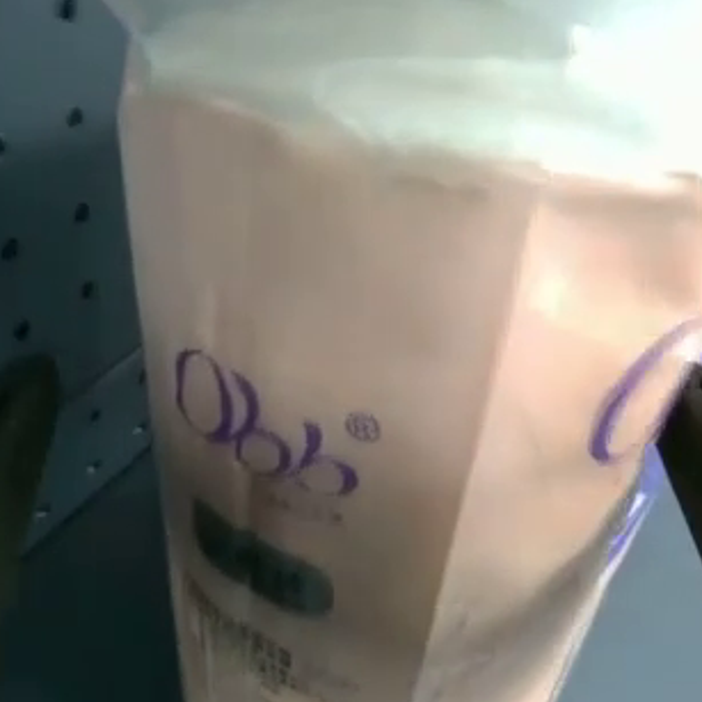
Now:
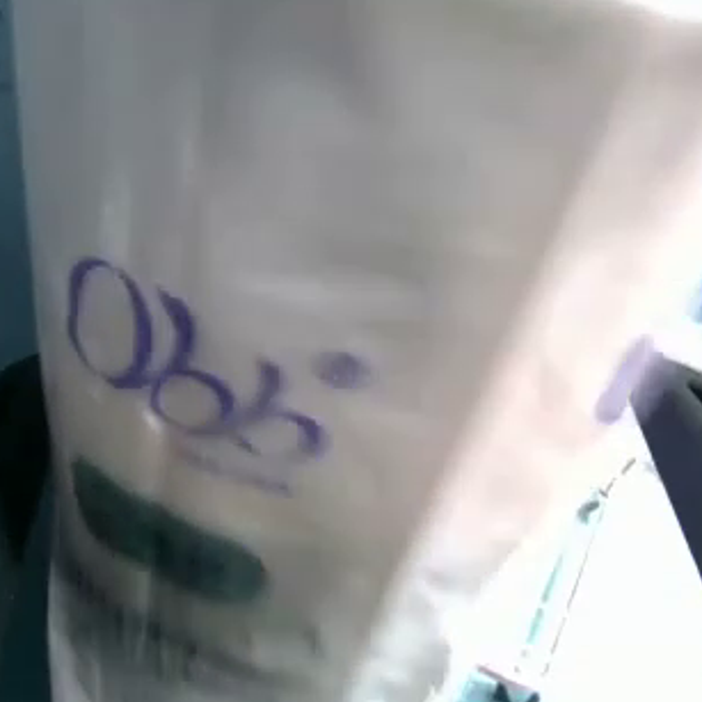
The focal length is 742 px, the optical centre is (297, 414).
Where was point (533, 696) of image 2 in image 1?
out of view
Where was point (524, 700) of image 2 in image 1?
out of view
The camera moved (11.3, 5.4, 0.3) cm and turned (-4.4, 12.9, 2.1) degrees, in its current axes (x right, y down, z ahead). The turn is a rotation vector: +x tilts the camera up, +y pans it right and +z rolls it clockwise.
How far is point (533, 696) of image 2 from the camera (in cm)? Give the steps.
Same point in image 1: out of view, so can't triangulate
Depth ≈ 125.8 cm
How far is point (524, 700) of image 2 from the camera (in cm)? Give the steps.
Same point in image 1: out of view, so can't triangulate
Depth ≈ 124.7 cm
